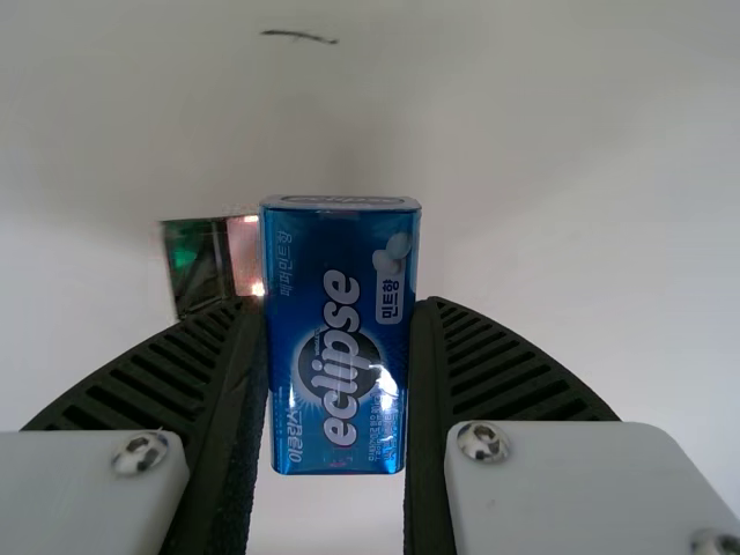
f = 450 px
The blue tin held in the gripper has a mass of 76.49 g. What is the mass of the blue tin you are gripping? The blue tin has a mass of 76.49 g.
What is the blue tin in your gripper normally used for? Holding mints
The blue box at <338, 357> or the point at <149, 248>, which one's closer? blue box at <338, 357>
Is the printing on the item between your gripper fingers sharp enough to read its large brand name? Yes, it's readable
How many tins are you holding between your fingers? You are holding one tin.
